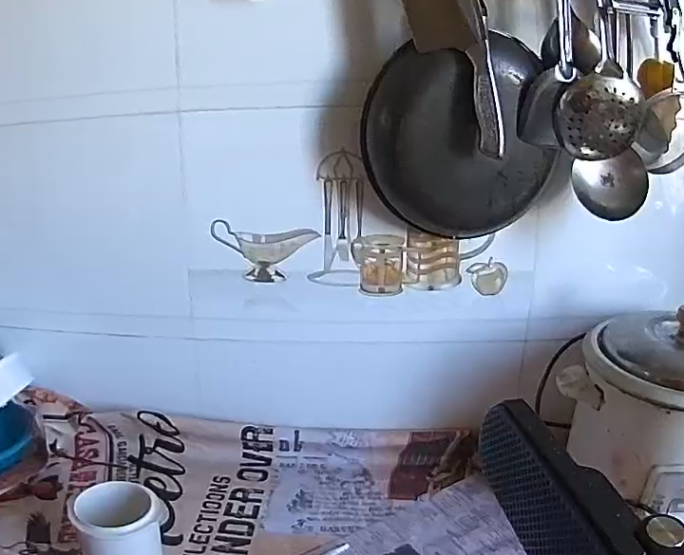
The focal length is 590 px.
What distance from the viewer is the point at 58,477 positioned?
2.231 feet

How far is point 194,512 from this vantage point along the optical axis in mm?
650

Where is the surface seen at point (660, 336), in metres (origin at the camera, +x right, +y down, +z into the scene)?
(0.369, 0.071, 0.600)

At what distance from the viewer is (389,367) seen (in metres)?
0.75

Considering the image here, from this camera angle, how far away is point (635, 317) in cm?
66.5

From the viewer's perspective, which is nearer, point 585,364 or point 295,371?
point 585,364

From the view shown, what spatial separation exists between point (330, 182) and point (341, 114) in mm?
82

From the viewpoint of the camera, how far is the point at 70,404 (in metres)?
0.76

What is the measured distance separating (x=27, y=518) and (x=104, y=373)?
238 mm

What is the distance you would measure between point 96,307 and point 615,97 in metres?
0.69

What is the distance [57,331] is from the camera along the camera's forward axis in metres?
0.74

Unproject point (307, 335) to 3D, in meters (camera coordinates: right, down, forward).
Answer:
(-0.043, 0.073, 0.742)

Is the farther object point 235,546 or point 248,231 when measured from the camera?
point 248,231

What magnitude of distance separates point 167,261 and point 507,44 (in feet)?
1.58

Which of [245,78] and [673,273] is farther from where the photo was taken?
[673,273]

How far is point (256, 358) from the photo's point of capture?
0.75m

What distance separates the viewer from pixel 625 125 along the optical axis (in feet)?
1.94

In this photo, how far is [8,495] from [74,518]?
218mm

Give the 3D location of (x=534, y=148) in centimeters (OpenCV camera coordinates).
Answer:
(21.6, -13.7, 61.5)

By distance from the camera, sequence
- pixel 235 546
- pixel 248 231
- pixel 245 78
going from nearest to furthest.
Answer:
pixel 235 546, pixel 245 78, pixel 248 231

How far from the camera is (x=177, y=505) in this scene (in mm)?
662

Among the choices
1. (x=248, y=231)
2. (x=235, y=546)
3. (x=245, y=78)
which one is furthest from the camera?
(x=248, y=231)

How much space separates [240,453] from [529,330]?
416 millimetres
